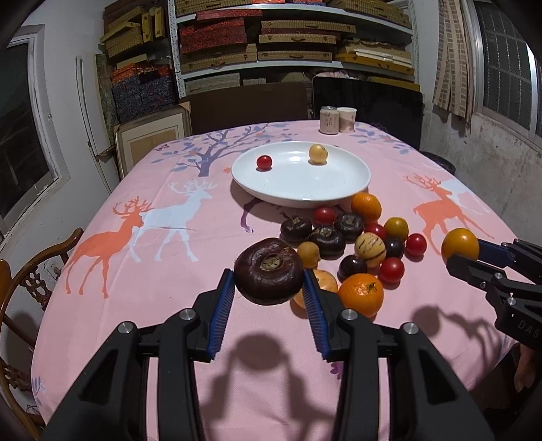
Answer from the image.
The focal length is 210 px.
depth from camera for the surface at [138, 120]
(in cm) 122.7 cm
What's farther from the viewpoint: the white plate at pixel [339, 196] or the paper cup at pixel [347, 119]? The paper cup
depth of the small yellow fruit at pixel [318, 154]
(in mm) 420 mm
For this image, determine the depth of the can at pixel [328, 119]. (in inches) 24.2 in
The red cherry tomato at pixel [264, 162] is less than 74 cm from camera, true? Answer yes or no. Yes
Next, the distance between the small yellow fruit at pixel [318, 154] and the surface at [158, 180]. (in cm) 36.6 cm
